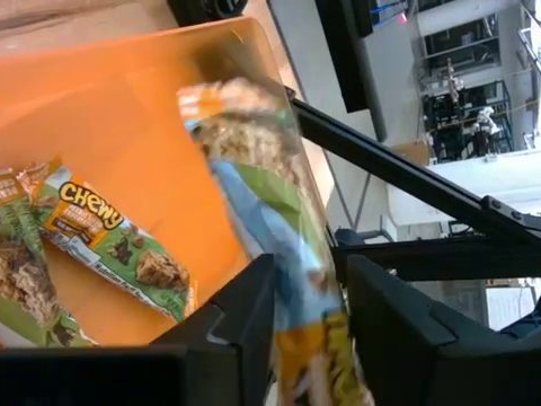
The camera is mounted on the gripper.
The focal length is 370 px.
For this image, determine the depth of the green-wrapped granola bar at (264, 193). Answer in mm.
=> 96
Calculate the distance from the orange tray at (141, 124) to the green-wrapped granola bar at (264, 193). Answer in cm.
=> 16.0
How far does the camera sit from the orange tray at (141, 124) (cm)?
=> 22.8
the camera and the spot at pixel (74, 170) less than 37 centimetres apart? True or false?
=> True
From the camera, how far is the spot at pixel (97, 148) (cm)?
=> 20.1
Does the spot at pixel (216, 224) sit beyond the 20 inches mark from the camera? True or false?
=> False
